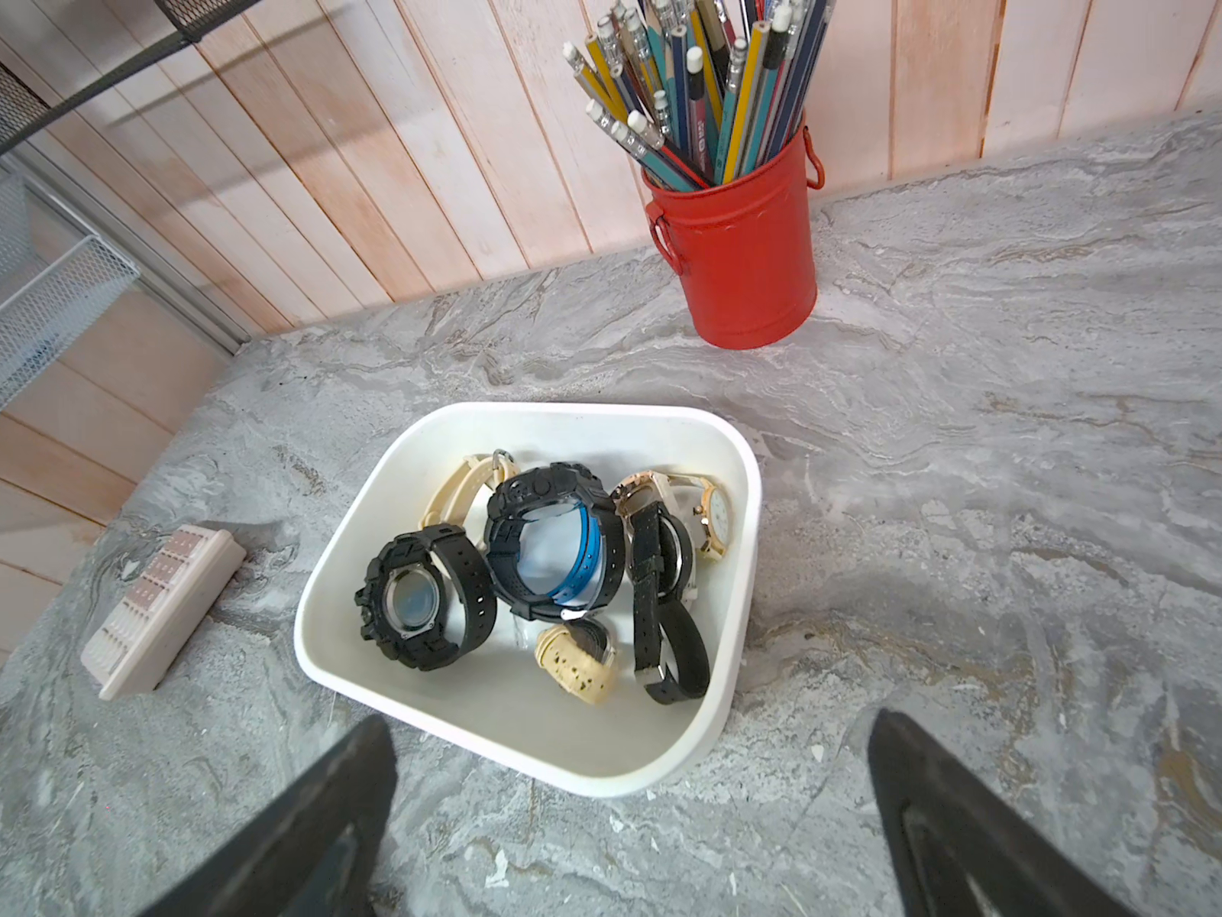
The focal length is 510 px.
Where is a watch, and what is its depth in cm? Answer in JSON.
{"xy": [405, 590], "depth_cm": 29.2}
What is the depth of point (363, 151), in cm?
51.1
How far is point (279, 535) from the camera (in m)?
0.45
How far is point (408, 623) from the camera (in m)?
0.29
